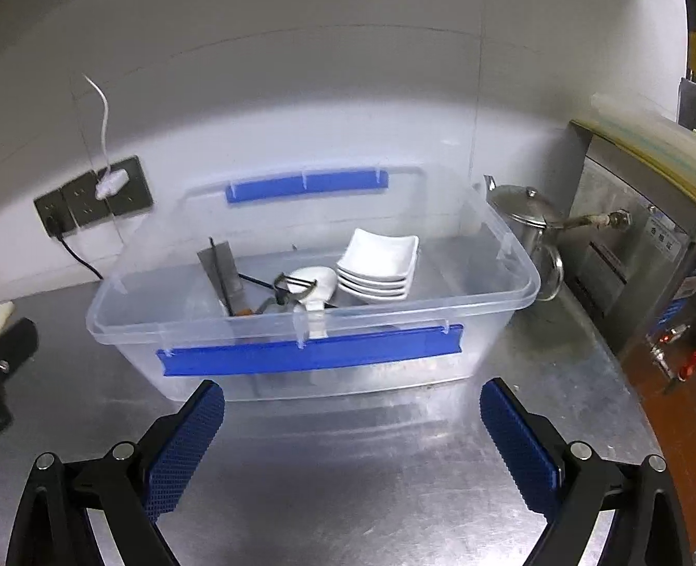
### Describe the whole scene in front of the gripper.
A clear plastic bin with blue handles sits on a shiny metal surface against a pale wall, holding a stack of white square dishes and some utensils. A metal pot with a lid stands to the right beside steel equipment, and dark wall sockets are on the left. Two black and blue gripper fingers reach in from the bottom.

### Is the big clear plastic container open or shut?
Open, with no lid on

### Compute the depth of the point at pixel [296, 289] in camera coordinates. Roughly is fine.
388 mm.

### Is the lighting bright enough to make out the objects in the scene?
Yes, it is well lit

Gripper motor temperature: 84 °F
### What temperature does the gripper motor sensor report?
The gripper motor sensor reports 84 °F.

